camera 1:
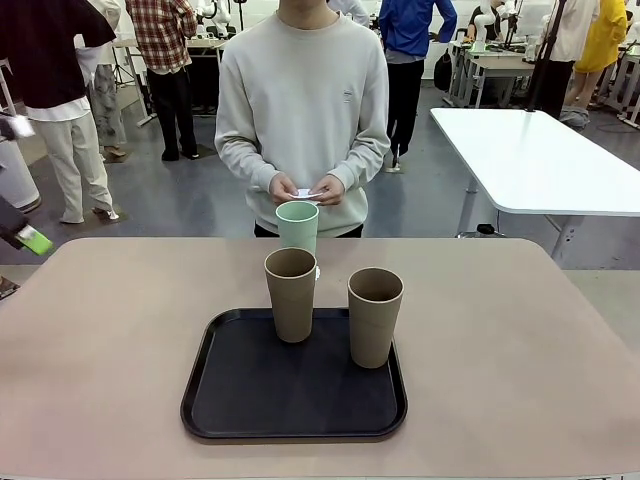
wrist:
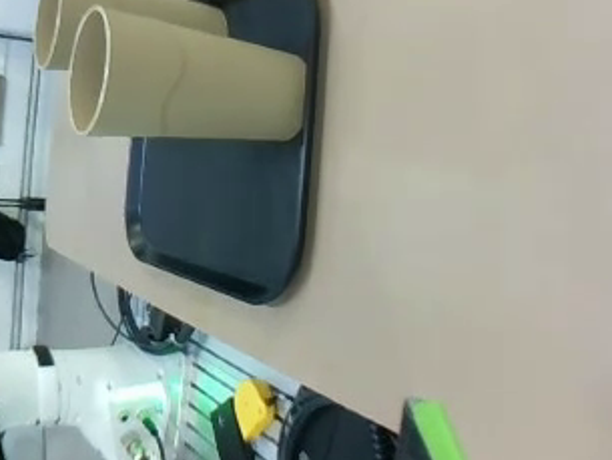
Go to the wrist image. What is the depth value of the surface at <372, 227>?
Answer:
About 46.4 cm
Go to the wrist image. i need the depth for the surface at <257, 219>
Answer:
About 57.5 cm
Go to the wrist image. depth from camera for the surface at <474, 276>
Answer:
About 38.9 cm
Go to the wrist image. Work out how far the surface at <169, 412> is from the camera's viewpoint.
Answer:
About 99.3 cm
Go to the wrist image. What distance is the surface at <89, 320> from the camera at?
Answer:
About 360.9 cm
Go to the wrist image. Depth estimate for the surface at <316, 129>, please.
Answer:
About 51.4 cm
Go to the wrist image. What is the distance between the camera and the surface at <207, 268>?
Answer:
About 64.3 cm
